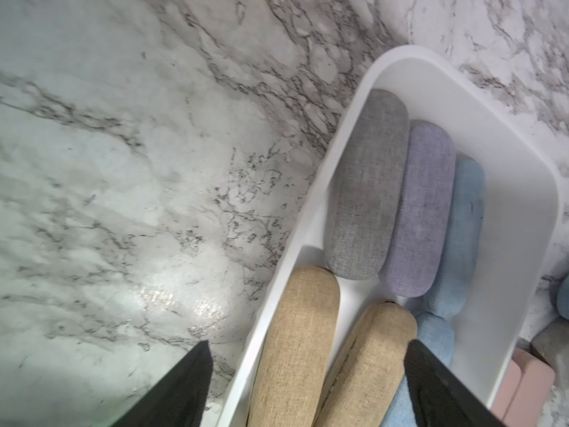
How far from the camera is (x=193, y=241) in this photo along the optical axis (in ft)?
0.695

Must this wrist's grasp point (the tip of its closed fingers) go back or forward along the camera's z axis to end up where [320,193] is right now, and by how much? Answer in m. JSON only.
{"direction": "forward", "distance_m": 0.062}

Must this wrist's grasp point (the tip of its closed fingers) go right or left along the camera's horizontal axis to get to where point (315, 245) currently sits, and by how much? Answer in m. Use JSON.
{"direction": "right", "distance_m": 0.023}

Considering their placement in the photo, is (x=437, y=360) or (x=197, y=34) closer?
(x=437, y=360)

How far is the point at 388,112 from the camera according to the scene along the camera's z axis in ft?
0.649

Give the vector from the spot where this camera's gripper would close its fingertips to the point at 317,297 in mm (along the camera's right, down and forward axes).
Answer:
(21, 15, 105)

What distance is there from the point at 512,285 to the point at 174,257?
32.0cm

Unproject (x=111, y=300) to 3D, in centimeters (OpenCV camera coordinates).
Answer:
(-13.9, 6.6, 20.3)

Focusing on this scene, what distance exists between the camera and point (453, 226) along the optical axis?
22.5 centimetres

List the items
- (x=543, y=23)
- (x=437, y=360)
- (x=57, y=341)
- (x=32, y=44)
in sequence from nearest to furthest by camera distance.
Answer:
(x=437, y=360)
(x=32, y=44)
(x=57, y=341)
(x=543, y=23)

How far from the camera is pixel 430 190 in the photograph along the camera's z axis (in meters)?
0.211

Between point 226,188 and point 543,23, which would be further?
point 543,23

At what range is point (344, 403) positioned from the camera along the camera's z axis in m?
0.211

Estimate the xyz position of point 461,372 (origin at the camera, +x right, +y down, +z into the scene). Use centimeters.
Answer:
(18.5, 15.5, 23.3)

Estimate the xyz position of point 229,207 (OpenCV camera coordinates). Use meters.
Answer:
(-0.047, -0.004, 0.215)

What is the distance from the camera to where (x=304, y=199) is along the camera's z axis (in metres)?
0.229

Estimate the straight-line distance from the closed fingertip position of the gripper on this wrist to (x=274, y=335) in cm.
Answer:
11.1

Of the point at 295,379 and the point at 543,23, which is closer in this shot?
the point at 295,379

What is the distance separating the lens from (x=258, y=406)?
199 millimetres

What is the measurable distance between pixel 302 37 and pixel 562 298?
47.4cm

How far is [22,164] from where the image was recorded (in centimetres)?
18.3

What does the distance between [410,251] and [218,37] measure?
0.239 metres

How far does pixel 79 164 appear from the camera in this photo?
0.190 meters

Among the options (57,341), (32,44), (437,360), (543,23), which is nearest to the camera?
(437,360)

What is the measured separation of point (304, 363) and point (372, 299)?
0.100 metres

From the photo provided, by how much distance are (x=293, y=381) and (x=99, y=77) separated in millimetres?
266

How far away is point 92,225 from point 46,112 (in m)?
0.079
